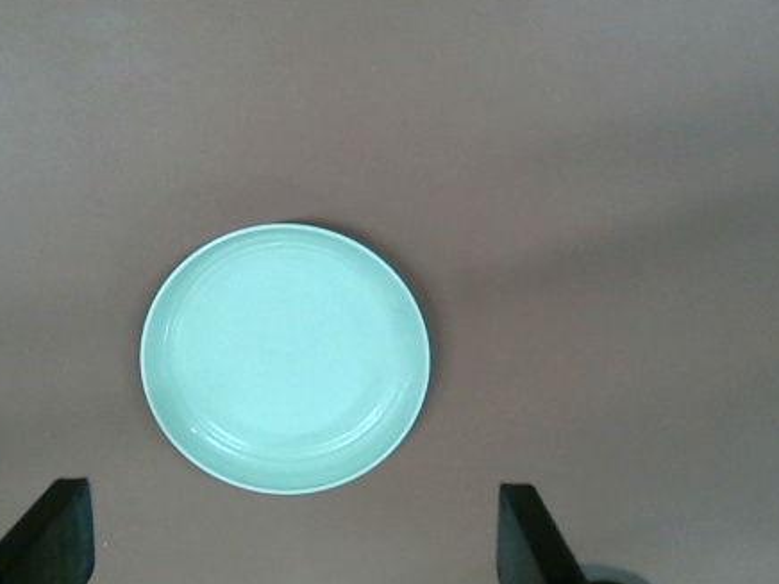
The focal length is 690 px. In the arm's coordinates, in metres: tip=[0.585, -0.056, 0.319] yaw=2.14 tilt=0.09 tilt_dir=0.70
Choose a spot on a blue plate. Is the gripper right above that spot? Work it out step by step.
Blue plate: pixel (284, 350)
Where the gripper would land: (321, 244)
Offset right in the picture ≈ -0.027 m
Offset up in the picture ≈ -0.079 m
Picture right, in the arm's axes = (cos(yaw), sin(yaw)) = (cos(2.14), sin(2.14)) = (-0.539, 0.842)
Picture up, in the arm's axes = (-sin(yaw), cos(yaw)) = (-0.842, -0.539)
Move = offset right × picture right + offset up × picture up = -0.027 × (-0.539, 0.842) + (-0.079) × (-0.842, -0.539) = (0.081, 0.020) m
Target = tip + move = (0.585, -0.056) + (0.081, 0.020) = (0.666, -0.036) m
Distance to move = √(0.081² + 0.020²) = 0.083 m
Lined up (within 0.02 m)? 0.083 ≥ 0.02, so no
